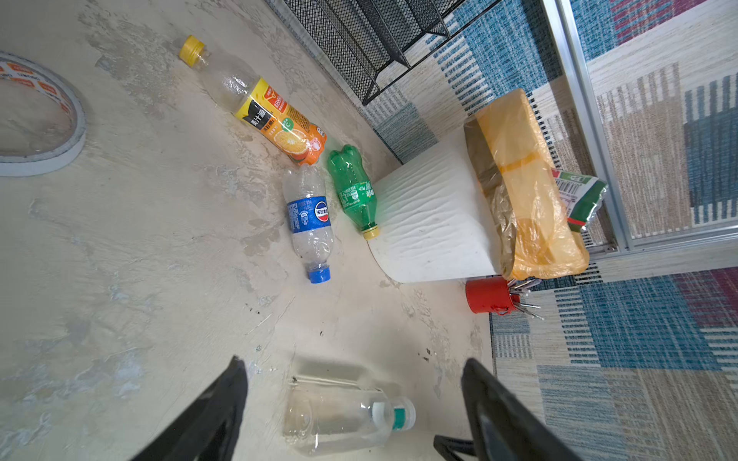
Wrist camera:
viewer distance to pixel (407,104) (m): 0.606
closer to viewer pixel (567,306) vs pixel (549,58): pixel (549,58)
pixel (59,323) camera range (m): 0.204
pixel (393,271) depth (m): 0.501
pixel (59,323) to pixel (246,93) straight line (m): 0.281
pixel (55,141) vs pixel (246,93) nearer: pixel (55,141)
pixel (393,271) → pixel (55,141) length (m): 0.465
